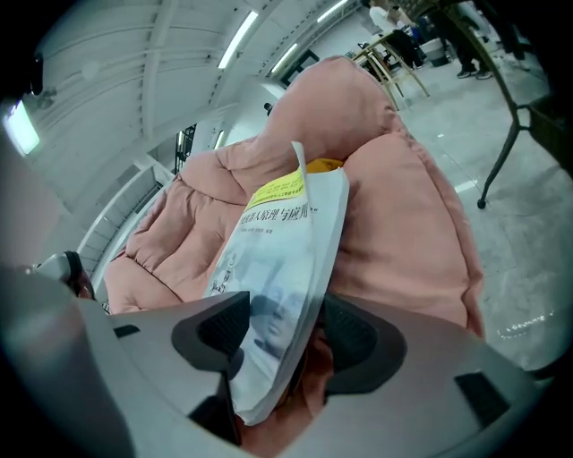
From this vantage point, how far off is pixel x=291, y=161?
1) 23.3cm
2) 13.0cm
1
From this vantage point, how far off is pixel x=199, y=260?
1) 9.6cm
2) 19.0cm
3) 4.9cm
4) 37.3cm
4
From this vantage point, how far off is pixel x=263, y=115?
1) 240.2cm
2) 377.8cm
2
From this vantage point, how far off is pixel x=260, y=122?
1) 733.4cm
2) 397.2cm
2
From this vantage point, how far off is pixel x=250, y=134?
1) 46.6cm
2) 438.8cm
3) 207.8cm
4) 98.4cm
2
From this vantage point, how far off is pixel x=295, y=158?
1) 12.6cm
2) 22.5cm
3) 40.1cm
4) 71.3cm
2
